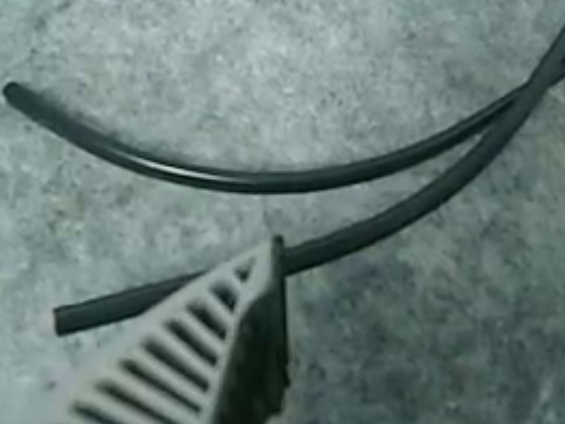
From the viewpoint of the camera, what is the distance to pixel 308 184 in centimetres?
18.0

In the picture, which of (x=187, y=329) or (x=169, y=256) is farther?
(x=169, y=256)

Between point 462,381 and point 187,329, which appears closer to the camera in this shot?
point 187,329

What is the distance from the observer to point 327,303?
180 mm

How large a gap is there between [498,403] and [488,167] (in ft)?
0.146

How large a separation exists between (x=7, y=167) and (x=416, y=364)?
0.263ft

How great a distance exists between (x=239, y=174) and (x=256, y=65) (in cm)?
2.2

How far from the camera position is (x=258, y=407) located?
10.9 cm

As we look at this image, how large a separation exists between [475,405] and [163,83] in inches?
3.23

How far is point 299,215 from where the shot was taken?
0.181 m

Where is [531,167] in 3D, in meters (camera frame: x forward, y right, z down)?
(0.191, 0.050, -0.009)

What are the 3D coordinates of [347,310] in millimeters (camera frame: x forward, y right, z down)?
(180, 12, 18)

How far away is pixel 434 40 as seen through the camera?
0.192 metres

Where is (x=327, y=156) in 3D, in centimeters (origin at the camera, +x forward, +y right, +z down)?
(18.4, 0.9, -1.0)

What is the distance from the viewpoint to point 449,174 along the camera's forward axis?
0.170 m

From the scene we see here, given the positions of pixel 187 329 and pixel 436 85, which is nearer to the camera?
pixel 187 329

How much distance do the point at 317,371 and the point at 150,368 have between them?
7.9 centimetres

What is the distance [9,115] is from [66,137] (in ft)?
0.036

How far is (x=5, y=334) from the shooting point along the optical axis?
170mm

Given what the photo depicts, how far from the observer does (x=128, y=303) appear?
16.9cm

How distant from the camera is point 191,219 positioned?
178 mm
